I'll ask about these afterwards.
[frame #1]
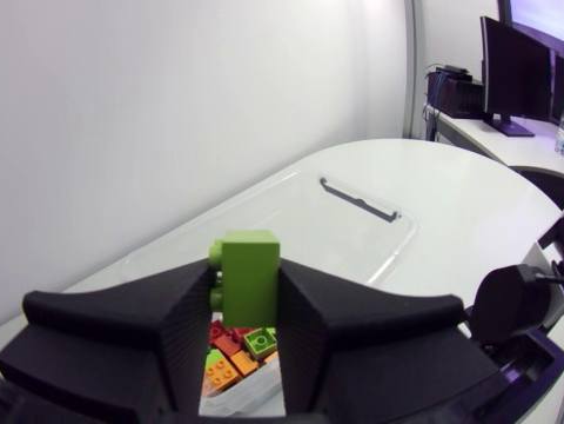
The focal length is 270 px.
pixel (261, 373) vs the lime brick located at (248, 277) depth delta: 72 millimeters
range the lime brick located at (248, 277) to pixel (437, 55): 2370 millimeters
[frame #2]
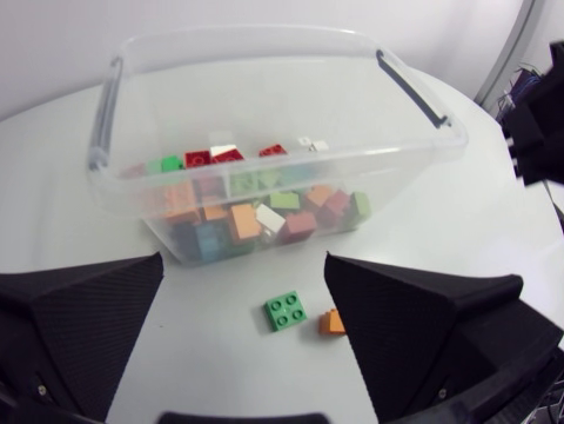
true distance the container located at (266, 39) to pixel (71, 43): 395 millimeters
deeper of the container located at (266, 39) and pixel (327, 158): the container located at (266, 39)
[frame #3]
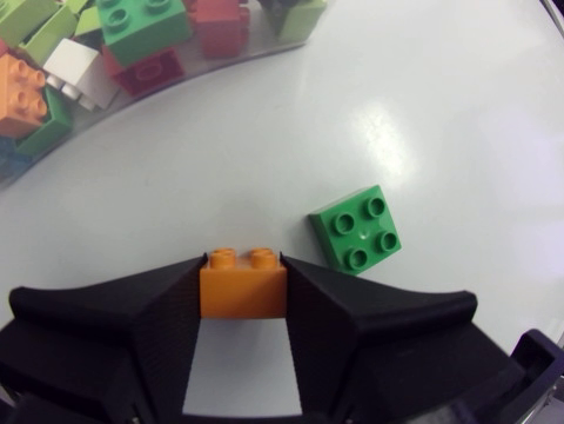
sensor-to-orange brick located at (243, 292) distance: 90 millimeters
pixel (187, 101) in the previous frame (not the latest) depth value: 251 millimeters
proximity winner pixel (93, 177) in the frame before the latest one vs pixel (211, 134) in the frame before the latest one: pixel (93, 177) in the frame before the latest one
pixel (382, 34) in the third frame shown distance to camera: 136 millimeters
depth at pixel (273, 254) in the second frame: 294 millimeters
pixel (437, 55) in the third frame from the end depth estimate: 1618 millimeters
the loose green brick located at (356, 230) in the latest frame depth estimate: 110 millimeters
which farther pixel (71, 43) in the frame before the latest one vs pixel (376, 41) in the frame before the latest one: pixel (71, 43) in the frame before the latest one
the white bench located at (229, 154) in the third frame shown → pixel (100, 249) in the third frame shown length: 82 millimeters
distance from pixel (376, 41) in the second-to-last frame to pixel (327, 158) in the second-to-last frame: 223 millimeters
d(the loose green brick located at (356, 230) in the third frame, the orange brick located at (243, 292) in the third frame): 53 millimeters
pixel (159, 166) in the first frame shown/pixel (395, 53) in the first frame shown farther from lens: pixel (395, 53) in the first frame shown
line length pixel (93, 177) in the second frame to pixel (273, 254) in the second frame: 215 millimeters
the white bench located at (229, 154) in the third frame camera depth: 121 millimeters
